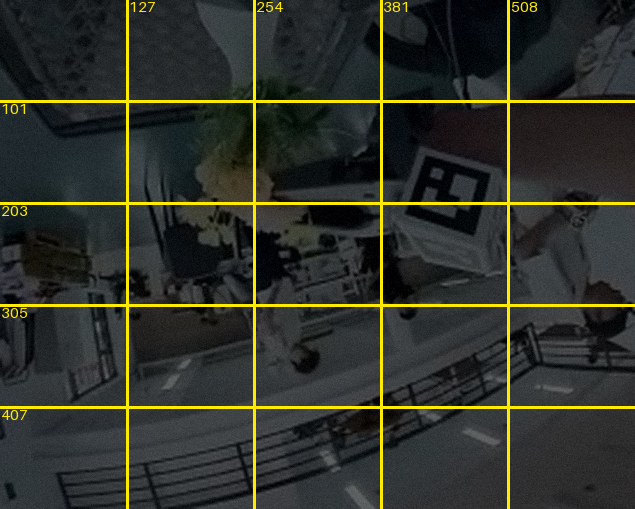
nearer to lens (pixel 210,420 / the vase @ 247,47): the vase @ 247,47
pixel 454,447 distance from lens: 7.33 m
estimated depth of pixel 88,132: 0.61 m
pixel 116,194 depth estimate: 2.62 m
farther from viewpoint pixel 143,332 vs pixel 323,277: pixel 143,332
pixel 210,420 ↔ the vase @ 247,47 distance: 4.88 m
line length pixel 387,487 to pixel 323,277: 4.81 m
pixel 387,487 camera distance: 6.68 m
